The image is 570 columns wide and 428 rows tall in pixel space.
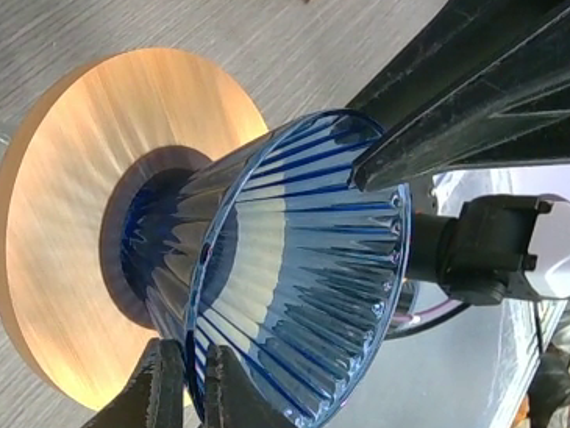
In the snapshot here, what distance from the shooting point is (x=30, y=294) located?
15.8 cm

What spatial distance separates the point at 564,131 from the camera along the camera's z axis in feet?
0.61

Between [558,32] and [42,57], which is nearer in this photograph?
[558,32]

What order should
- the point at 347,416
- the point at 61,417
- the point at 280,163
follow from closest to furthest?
the point at 280,163 → the point at 61,417 → the point at 347,416

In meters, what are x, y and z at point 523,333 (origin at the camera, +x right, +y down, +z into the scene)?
(0.377, 0.192, 1.013)

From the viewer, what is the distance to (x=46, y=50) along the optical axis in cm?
31.2

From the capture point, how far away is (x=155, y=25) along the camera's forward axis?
36.9 cm

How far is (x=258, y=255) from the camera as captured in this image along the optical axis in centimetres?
21.6

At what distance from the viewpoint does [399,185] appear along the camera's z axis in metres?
0.19

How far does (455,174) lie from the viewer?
729 mm

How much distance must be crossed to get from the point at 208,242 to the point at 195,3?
0.30m

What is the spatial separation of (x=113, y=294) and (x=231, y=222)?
2.04 inches

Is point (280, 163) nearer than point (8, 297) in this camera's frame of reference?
No

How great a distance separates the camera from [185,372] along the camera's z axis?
129mm

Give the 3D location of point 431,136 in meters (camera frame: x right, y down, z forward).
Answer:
(0.036, -0.019, 0.160)

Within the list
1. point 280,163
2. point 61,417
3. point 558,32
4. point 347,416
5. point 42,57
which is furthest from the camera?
point 347,416

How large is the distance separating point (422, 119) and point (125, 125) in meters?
0.08

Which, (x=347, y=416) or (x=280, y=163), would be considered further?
(x=347, y=416)

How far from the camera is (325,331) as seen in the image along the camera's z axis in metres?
0.20

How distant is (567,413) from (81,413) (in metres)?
3.29

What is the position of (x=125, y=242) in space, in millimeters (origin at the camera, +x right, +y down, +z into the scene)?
(-48, 9, 180)

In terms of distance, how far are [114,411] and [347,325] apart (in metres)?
0.12

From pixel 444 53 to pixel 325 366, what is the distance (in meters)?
0.10
